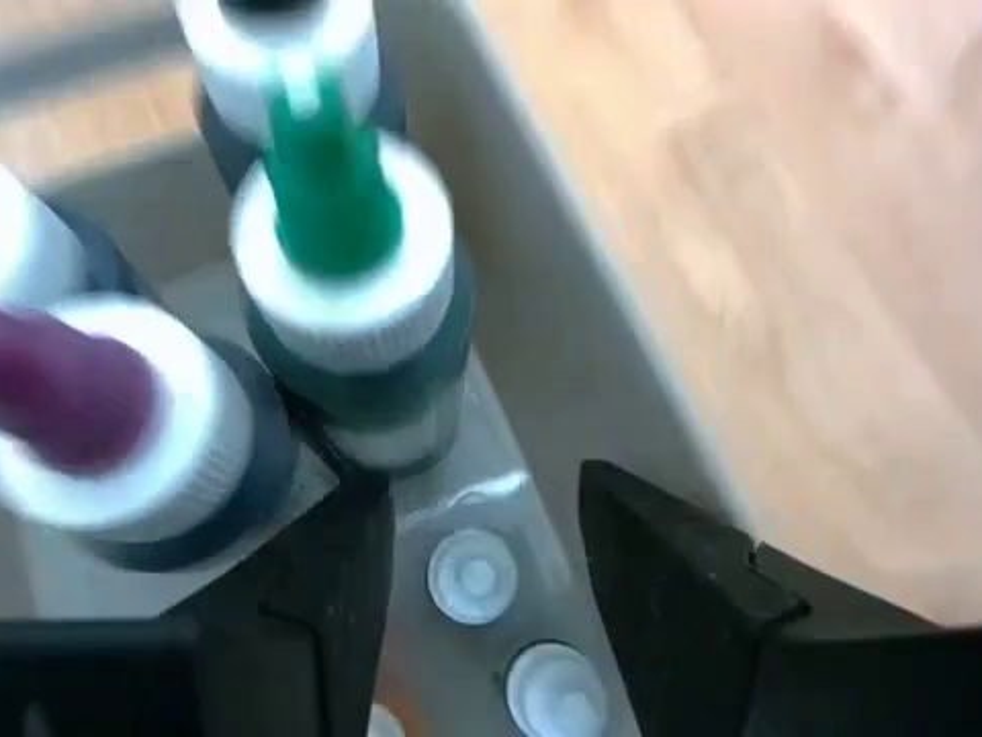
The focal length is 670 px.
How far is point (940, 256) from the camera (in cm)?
19.1
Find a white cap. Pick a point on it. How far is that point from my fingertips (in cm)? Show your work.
Where the fingertips would meet: pixel (489, 485), depth ≈ 10.9 cm
White cap: pixel (555, 686), depth ≈ 14.5 cm
Forward = object depth - fingertip depth = 14.5 - 10.9 = 3.6 cm
Right of the fingertips ≈ 1.8 cm
Down from the fingertips ≈ 5.0 cm
Distance = √(forward² + right² + down²) = √(3.6² + 1.8² + 5.0²) = 6.4 cm
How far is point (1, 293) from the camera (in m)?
0.080
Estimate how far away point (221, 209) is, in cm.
17.4
